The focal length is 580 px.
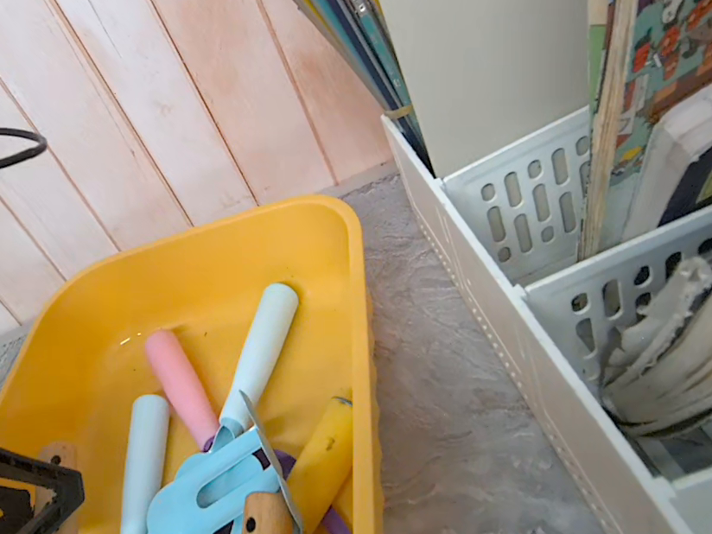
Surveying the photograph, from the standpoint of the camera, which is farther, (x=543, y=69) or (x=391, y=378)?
(x=391, y=378)

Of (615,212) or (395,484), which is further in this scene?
(395,484)

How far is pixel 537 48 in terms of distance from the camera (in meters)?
0.286

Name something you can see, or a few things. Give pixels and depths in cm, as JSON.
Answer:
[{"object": "yellow storage box", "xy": [205, 295], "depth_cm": 41.6}, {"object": "light blue hand rake", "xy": [205, 502], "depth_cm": 30.1}]

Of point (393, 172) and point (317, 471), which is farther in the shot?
point (393, 172)

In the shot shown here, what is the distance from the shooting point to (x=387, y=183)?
469 mm

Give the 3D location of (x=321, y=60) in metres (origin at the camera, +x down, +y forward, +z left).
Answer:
(-0.153, 0.460, 0.031)

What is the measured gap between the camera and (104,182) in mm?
494

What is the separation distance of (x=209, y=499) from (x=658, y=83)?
260 millimetres

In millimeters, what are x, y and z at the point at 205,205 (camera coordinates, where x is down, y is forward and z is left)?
(-54, 520, 143)

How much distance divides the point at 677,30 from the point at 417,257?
229 millimetres

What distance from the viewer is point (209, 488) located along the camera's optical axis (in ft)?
0.999

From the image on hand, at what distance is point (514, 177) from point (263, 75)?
23.3 centimetres

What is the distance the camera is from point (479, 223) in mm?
327

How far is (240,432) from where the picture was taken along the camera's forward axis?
0.327m

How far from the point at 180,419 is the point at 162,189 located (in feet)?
0.722

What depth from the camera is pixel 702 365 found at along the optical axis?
0.187 meters

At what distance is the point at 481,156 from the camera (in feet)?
1.023
